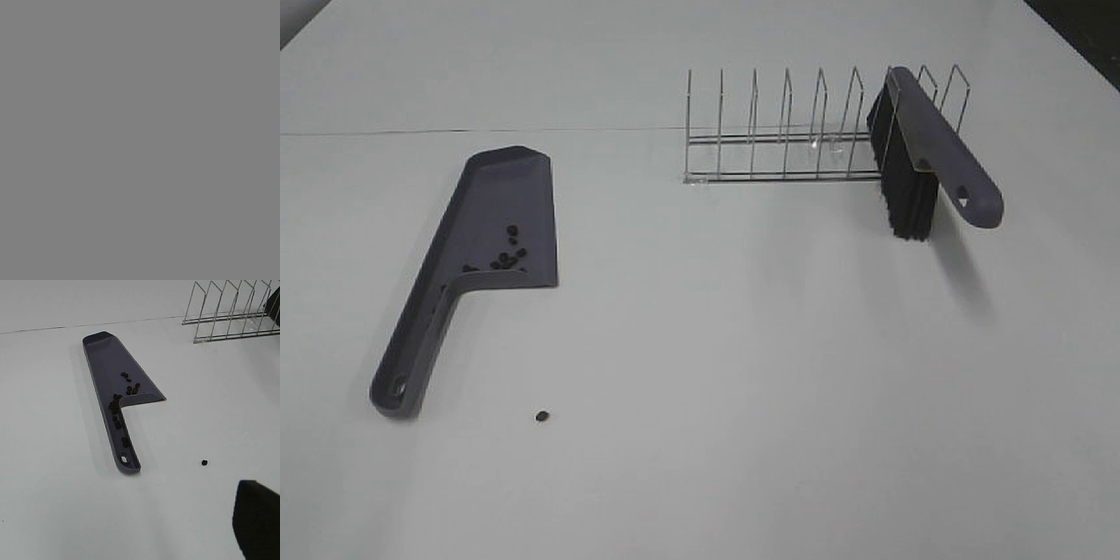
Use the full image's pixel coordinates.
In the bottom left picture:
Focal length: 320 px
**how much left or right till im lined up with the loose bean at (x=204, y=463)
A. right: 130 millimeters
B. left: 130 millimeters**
A

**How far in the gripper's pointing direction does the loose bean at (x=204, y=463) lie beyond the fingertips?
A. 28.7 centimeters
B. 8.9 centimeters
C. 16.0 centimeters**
A

